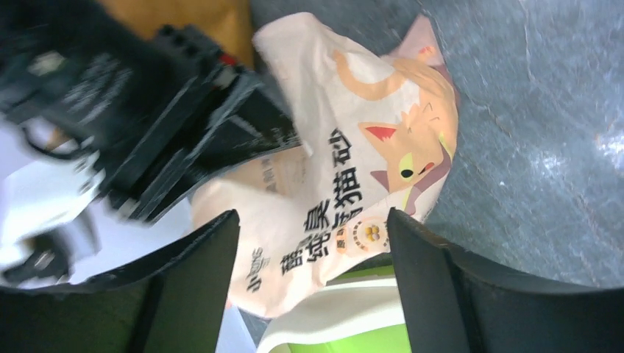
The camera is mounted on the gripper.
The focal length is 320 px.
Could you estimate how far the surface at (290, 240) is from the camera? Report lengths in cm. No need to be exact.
Approximately 23 cm.

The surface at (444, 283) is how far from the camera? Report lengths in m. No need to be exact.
0.09 m or so.

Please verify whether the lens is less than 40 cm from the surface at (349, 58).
yes

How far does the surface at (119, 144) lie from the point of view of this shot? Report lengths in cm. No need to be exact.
Roughly 15 cm from the viewpoint.

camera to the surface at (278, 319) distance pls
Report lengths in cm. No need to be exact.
It's about 44 cm away.

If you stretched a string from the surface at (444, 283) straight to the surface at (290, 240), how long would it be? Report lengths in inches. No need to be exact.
Just about 6 in.

